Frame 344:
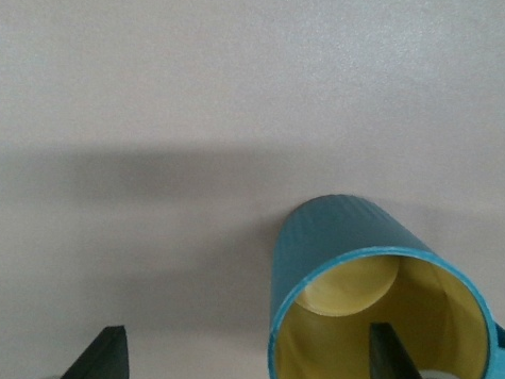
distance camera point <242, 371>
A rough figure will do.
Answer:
around 25 centimeters
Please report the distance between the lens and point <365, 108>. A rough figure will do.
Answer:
around 22 centimeters
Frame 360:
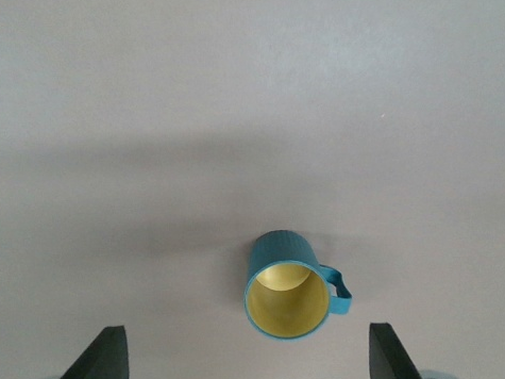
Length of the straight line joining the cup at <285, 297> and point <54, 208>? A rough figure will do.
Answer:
around 27 centimeters
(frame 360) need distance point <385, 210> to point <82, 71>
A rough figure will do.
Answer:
around 35 centimeters
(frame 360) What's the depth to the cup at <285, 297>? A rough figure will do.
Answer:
around 46 centimeters
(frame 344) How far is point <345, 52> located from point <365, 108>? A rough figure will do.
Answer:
around 3 centimeters
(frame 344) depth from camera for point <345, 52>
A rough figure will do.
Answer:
around 21 centimeters
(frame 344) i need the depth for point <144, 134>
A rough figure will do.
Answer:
around 23 centimeters
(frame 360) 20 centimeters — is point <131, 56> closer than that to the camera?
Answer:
no
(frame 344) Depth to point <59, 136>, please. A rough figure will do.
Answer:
around 23 centimeters
